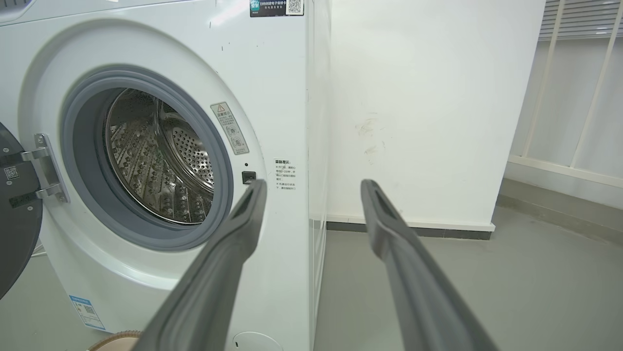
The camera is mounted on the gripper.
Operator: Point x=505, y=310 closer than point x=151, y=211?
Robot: nope
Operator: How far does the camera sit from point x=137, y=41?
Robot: Roughly 340 millimetres from the viewpoint.
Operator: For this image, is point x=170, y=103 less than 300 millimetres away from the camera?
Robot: nope
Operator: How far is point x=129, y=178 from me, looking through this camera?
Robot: Close to 685 millimetres.
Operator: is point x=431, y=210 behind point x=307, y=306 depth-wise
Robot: yep
